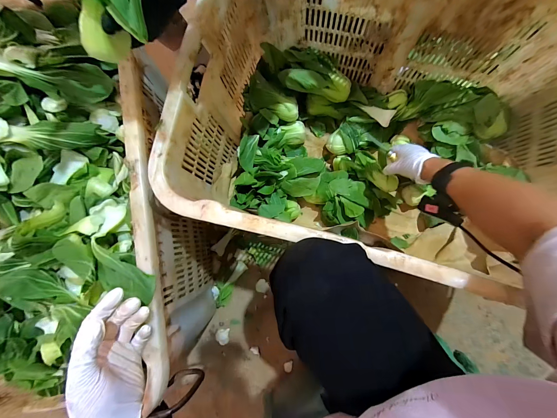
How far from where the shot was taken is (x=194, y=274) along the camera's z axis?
1.745 ft

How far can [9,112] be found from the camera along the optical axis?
0.39 m

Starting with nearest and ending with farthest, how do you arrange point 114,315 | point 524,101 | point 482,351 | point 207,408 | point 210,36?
point 114,315 → point 210,36 → point 524,101 → point 482,351 → point 207,408

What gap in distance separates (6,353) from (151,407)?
38.5cm

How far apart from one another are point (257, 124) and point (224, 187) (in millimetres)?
179

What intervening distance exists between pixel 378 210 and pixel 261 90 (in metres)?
0.42

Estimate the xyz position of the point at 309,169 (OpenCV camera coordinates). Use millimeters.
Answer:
(72, -92, 580)

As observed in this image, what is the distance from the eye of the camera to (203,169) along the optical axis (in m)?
0.49

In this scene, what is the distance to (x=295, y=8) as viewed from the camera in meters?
0.48

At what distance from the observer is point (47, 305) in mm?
420

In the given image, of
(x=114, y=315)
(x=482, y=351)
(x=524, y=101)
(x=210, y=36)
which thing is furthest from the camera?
(x=482, y=351)

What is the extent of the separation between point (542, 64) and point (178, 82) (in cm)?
63.6

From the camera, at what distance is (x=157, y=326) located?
34.0 centimetres

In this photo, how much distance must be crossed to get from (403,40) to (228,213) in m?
0.48

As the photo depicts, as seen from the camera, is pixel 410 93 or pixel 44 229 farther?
pixel 410 93

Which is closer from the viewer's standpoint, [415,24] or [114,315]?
[114,315]

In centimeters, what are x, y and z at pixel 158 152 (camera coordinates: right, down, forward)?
(-17.4, -8.1, 36.3)

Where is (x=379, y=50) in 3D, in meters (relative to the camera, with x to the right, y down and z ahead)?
(0.215, -0.339, 0.537)

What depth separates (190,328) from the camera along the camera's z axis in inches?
19.08

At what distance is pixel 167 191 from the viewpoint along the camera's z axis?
35.5 centimetres

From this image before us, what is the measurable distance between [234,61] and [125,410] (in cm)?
57.5

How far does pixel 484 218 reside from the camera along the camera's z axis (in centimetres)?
33.0

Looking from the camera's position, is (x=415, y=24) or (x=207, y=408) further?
(x=207, y=408)
